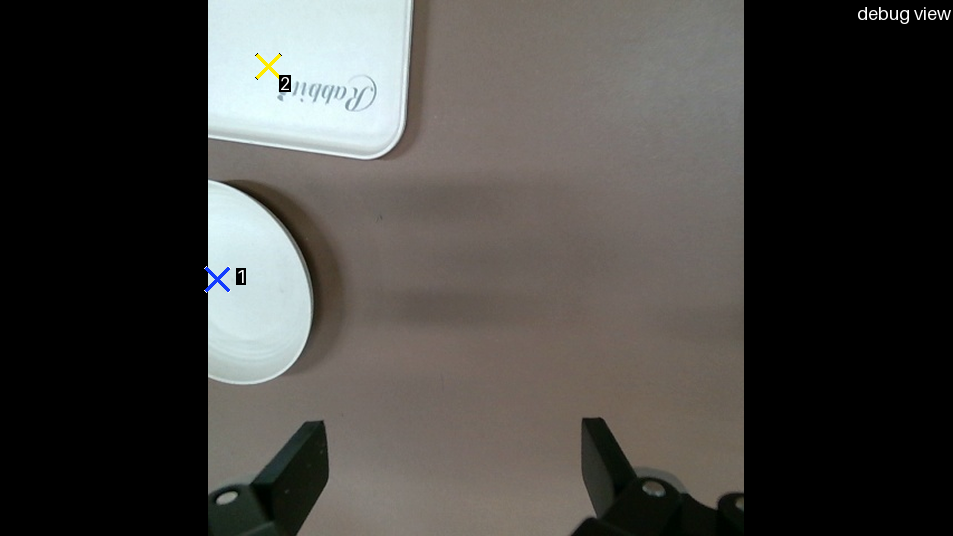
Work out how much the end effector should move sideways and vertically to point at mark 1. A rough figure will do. Left by 0.24 m, up by 0.02 m.
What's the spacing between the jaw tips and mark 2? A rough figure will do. 0.31 m.
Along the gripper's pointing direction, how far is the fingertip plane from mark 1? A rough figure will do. 0.25 m.
